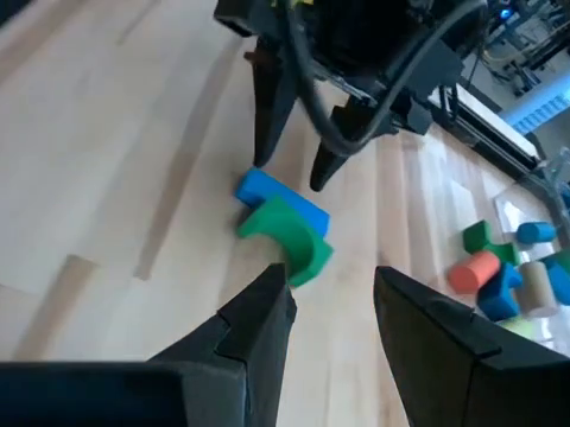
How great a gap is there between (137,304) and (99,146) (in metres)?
0.11

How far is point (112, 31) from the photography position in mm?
302

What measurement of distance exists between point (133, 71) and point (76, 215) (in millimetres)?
130

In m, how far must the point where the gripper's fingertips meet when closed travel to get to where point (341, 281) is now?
0.20

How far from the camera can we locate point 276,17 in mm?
223

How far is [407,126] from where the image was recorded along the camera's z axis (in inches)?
11.63

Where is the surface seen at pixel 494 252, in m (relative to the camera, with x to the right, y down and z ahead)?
(0.243, 0.045, 0.433)

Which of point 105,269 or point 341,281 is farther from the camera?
point 341,281

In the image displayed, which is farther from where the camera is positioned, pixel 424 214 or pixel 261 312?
pixel 424 214

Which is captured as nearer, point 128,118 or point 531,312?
point 128,118

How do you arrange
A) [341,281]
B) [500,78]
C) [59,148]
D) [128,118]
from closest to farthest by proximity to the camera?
[59,148]
[128,118]
[341,281]
[500,78]

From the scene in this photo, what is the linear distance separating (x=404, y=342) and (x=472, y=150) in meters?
0.58

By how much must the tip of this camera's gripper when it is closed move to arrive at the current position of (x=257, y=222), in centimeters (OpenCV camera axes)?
(-3.4, -1.3, 15.4)

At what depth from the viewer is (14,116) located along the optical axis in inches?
9.02

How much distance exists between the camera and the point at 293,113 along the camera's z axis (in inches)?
14.91

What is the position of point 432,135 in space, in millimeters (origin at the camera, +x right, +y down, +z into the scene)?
(208, -109, 533)

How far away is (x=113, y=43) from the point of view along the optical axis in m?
0.30

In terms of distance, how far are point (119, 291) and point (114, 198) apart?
5.9 centimetres

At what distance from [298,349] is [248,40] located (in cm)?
30.7

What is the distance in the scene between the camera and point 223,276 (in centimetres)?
25.2

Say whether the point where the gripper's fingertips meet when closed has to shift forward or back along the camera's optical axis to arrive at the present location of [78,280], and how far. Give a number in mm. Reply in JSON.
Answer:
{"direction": "forward", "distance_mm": 97}

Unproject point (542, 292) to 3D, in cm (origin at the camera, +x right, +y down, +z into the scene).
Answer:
(29.4, 9.1, 42.4)

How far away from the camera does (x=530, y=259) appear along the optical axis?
50.6cm

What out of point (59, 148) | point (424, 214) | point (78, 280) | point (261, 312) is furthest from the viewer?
point (424, 214)

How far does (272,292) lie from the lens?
85mm

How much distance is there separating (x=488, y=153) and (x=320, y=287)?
45.1cm

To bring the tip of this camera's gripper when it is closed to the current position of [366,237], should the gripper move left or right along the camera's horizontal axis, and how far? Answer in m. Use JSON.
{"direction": "right", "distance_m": 0.059}
